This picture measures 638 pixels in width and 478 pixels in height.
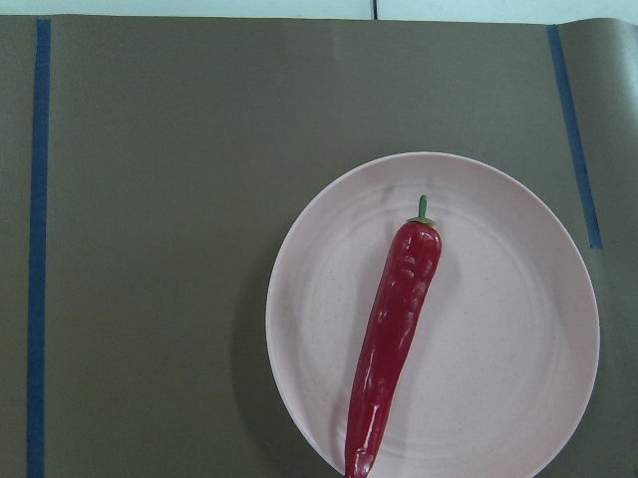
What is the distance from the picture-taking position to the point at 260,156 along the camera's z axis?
33.5cm

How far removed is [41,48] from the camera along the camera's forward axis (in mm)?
326

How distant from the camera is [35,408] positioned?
283 mm

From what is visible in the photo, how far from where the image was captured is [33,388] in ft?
0.935

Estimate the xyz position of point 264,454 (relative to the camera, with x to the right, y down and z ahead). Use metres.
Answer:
(-0.035, 0.137, 0.299)

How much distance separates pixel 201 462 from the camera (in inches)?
11.51

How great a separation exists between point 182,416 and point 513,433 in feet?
0.716

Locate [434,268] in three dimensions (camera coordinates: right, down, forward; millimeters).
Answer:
(77, 18, 310)

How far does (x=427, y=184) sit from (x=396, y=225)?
0.037 meters

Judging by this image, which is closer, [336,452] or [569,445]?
[336,452]

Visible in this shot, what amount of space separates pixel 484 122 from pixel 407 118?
0.064m

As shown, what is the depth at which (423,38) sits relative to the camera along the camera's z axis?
0.375 metres

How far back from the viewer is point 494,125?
0.369m

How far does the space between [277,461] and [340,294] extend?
11.5cm

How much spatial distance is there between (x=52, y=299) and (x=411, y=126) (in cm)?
27.9

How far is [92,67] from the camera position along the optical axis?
1.080 ft

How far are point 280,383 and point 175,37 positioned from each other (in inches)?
10.20

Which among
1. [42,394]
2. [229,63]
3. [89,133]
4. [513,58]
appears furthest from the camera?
[513,58]

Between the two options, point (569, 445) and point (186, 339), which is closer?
point (186, 339)

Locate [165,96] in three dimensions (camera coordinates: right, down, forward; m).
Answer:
(-0.110, -0.105, 0.333)

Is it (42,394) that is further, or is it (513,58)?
(513,58)

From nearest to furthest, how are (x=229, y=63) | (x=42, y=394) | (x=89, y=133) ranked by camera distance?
1. (x=42, y=394)
2. (x=89, y=133)
3. (x=229, y=63)

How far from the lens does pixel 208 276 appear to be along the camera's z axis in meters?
0.314
